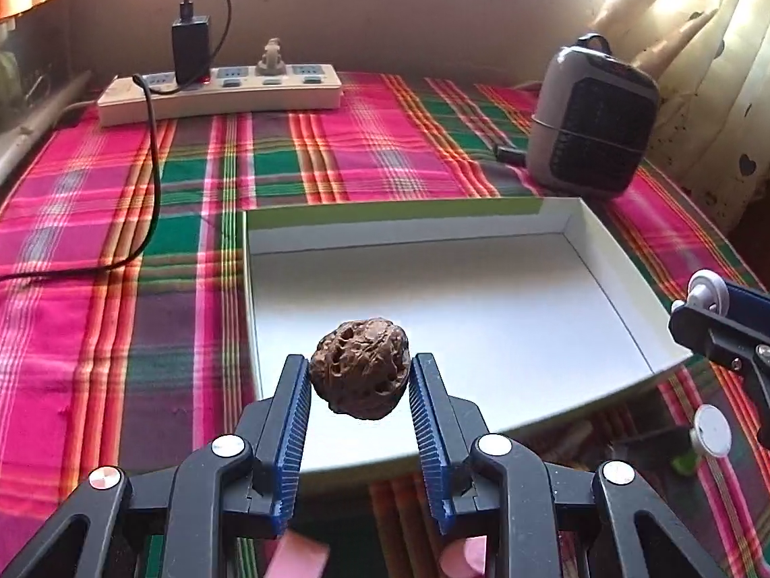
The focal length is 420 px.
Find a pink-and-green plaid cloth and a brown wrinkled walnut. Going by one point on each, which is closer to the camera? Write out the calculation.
Pink-and-green plaid cloth: pixel (52, 381), depth ≈ 16.6 cm
Brown wrinkled walnut: pixel (359, 366), depth ≈ 10.6 cm
Depths: 10.6 < 16.6
Closer to the camera: brown wrinkled walnut
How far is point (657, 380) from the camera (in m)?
0.184
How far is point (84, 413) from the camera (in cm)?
16.0
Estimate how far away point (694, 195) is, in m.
0.717
